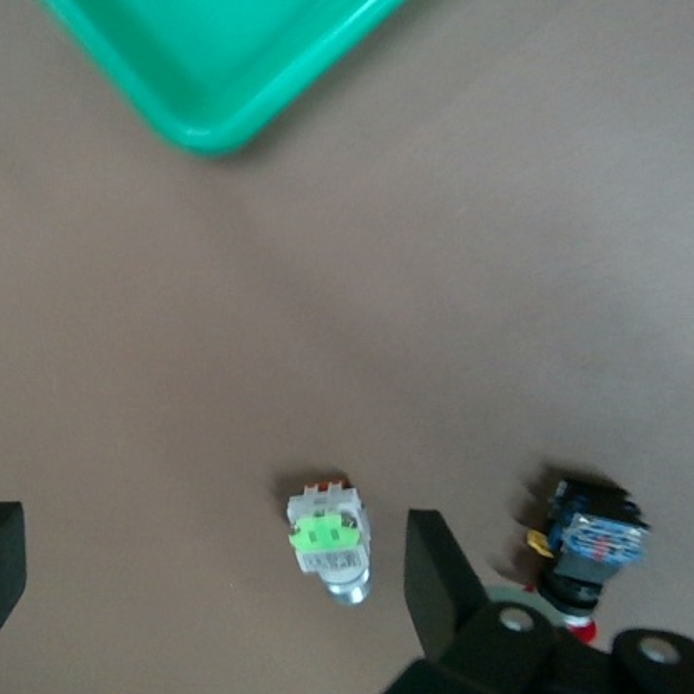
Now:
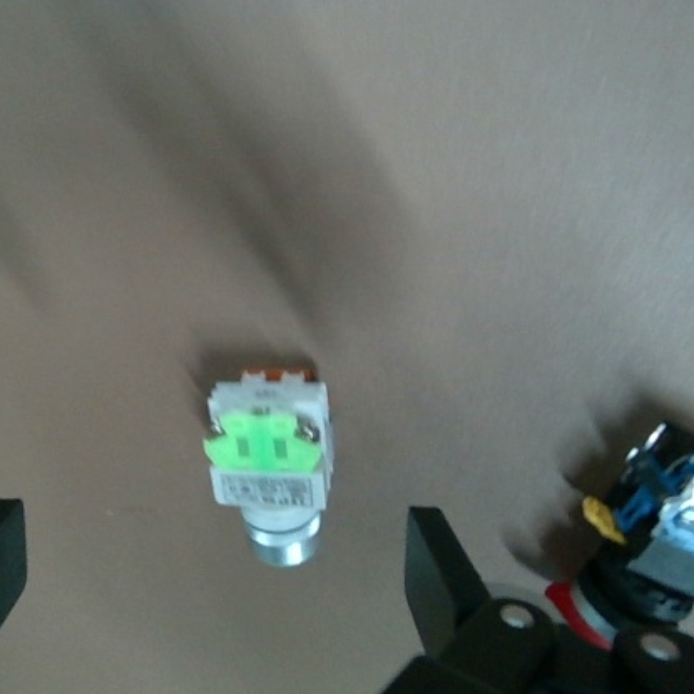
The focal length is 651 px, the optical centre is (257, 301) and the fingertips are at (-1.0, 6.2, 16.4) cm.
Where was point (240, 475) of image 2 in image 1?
[313, 553]
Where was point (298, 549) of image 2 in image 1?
[359, 591]
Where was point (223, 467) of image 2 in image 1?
[302, 549]
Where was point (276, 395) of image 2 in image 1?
[327, 501]
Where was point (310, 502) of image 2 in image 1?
[359, 563]
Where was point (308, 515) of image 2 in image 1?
[360, 570]
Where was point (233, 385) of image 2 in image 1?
[299, 497]
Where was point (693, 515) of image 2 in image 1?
[581, 535]
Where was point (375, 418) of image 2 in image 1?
[389, 502]
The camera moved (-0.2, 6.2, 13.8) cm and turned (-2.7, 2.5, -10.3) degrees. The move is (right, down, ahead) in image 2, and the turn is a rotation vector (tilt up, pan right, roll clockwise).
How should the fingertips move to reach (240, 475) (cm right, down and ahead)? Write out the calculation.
Match in image 1: (313, 553)
Lens distortion: small
Corrected for the turn = (313, 553) rotated by (2.7, -2.5, 10.3) degrees = (242, 521)
Shift in y = 521 − 475 = 46 px
Pixels from centre = 521 − 301 = 220 px
Depth = (focal length × move down − pixels from centre × move ahead) / shift = (651 × 6.2 − 220 × 13.8) / 46 = (4036.2 − 3036) / 46 = 1000.2 / 46 = 21.7 cm
Right of the camera = (x − centre x) × depth / focal length = (240 − 257) × 21.7 / 651 = -0.6 cm
Down from the camera = (y − centre y) × depth / focal length = (475 − 301) × 21.7 / 651 = 5.8 cm
Offset = (right, down, depth) − fingertips = (-0.6, 5.8, 21.7) − (-1.0, 6.2, 16.4) = (0.4, -0.4, 5.3) cm
Would closing now pinch that exact spot? no
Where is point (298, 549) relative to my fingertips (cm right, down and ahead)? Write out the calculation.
Match in image 1: (359, 591)
Lens distortion: small
Corrected for the turn = (359, 591) rotated by (2.7, -2.5, 10.3) degrees = (279, 565)
Shift in x = 279 − 298 = -19 px
Pixels from centre = 279 − 257 = 22 px
Depth = (focal length × move right − pixels from centre × move ahead) / shift = (651 × (-0.2) − 22 × 13.8) / (-19) = (-130.2 − 303.6) / (-19) = -433.8 / (-19) = 22.8 cm
Right of the camera = (x − centre x) × depth / focal length = (298 − 257) × 22.8 / 651 = 1.4 cm
Down from the camera = (y − centre y) × depth / focal length = (549 − 301) × 22.8 / 651 = 8.7 cm
Offset = (right, down, depth) − fingertips = (1.4, 8.7, 22.8) − (-1.0, 6.2, 16.4) = (2.4, 2.5, 6.4) cm
Would closing now pinch that exact spot? no
